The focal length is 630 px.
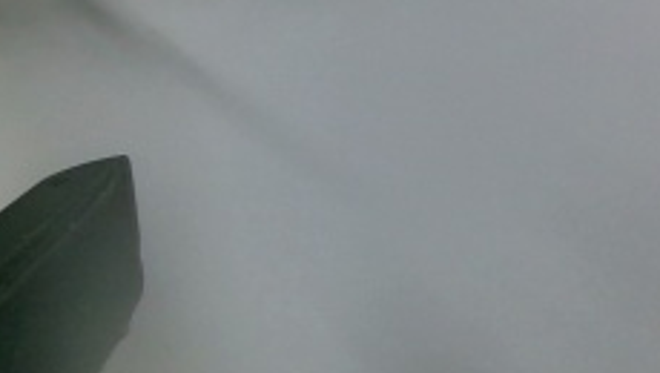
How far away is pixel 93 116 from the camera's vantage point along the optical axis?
0.276 meters

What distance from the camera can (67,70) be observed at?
0.307 m

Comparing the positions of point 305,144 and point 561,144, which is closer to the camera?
point 561,144

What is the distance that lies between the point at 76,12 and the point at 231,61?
4.83 inches

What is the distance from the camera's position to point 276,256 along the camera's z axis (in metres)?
0.201

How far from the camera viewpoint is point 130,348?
0.616 feet

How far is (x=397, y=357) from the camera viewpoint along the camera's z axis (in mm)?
169

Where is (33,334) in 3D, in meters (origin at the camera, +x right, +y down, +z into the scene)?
(-0.031, 0.016, 0.070)

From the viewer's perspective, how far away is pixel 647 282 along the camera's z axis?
168mm

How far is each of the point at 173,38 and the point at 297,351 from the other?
195 mm

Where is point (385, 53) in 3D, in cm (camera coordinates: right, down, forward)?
(2.5, -5.9, 27.2)

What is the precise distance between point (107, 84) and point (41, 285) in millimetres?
240

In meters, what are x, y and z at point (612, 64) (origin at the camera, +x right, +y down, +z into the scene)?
(0.113, -0.048, 0.238)

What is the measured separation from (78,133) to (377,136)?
0.128m

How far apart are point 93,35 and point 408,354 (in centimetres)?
24.9

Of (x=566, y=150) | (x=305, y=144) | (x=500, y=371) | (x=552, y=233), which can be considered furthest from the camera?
(x=305, y=144)

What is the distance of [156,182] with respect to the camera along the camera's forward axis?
0.780ft

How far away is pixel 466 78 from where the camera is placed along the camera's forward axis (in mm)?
248

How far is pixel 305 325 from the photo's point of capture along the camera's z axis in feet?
0.594

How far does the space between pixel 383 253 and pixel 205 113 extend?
0.363ft

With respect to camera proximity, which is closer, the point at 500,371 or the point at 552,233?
the point at 500,371

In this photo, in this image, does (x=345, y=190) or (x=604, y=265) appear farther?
(x=345, y=190)

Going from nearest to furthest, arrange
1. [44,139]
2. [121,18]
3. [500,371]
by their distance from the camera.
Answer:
1. [500,371]
2. [44,139]
3. [121,18]
